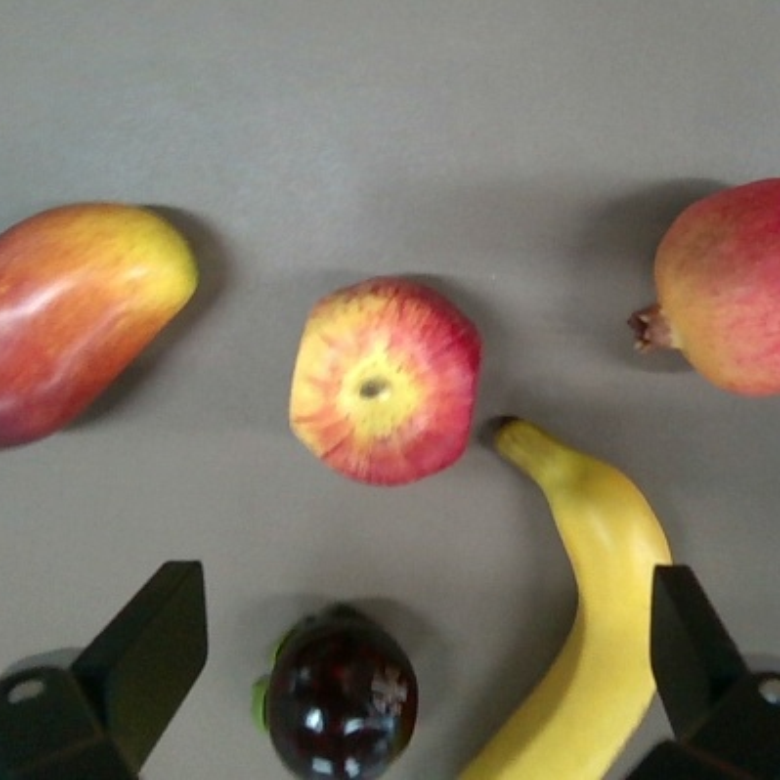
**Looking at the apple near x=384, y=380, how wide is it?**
roughly 5.8 centimeters

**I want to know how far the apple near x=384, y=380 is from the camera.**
roughly 24.6 centimeters

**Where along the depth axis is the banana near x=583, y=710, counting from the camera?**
roughly 28.9 centimeters

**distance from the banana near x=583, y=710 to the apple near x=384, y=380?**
roughly 15.5 centimeters

